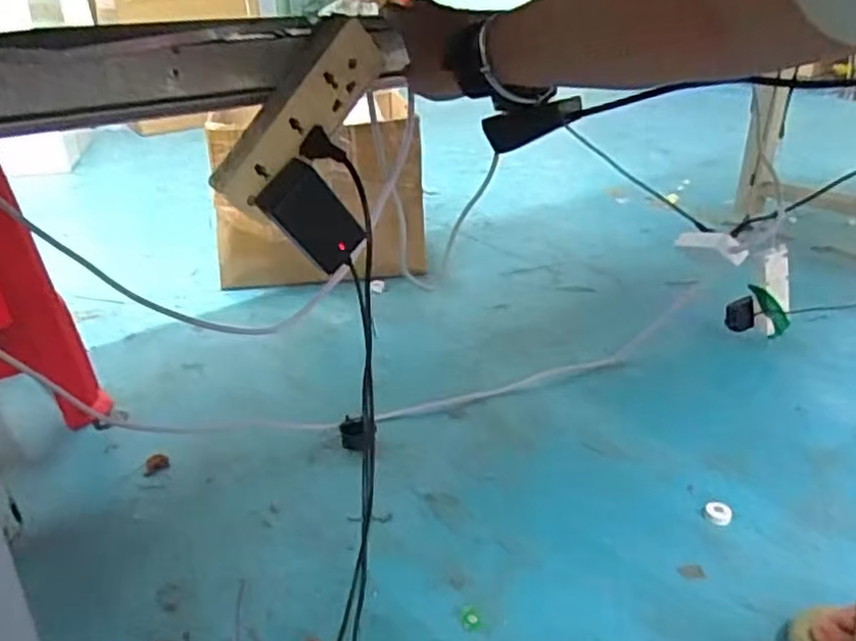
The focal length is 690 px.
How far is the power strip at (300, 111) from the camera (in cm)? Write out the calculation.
Edges: (366, 26), (236, 209)
Actual size ≈ 18.2 cm
Apparent size = sqrt((366 - 236)^2 + (209 - 26)^2) = 224 px
Depth = focal length * actual size / apparent size = 690 * 18.2 / 224 = 56.1 cm
